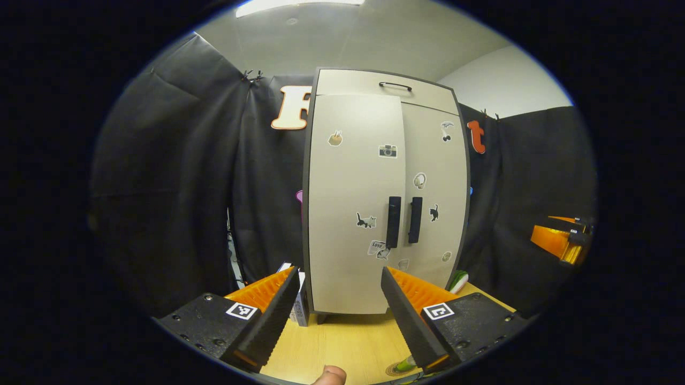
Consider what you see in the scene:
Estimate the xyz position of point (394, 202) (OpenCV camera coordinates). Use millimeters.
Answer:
(131, 23, 408)

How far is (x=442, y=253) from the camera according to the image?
0.45 m

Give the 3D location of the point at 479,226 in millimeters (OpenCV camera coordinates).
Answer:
(914, 241, 840)

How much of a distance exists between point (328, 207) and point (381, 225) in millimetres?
151

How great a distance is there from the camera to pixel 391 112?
0.42m

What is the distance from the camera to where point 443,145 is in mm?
434

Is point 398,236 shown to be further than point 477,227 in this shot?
No

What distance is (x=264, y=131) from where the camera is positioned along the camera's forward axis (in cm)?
73.1

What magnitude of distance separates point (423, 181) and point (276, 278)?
1.446 feet

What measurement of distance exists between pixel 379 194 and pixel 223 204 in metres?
0.65

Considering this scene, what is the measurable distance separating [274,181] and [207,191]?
328 mm

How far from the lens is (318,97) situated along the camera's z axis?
1.377 feet

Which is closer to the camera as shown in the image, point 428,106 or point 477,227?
point 428,106

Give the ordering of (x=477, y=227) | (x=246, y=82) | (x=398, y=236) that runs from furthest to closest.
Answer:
(x=477, y=227) → (x=246, y=82) → (x=398, y=236)

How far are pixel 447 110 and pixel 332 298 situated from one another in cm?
79.3

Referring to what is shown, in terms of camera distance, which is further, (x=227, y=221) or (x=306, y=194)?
(x=227, y=221)

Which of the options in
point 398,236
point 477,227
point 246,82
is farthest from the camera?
point 477,227

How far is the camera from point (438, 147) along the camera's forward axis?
0.43 m

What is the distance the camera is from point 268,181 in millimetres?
759

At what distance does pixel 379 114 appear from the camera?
42.6 centimetres

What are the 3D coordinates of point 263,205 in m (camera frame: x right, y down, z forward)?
(-0.374, 0.058, 0.761)

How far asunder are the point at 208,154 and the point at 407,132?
0.71 meters

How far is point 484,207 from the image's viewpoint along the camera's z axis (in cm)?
83.1
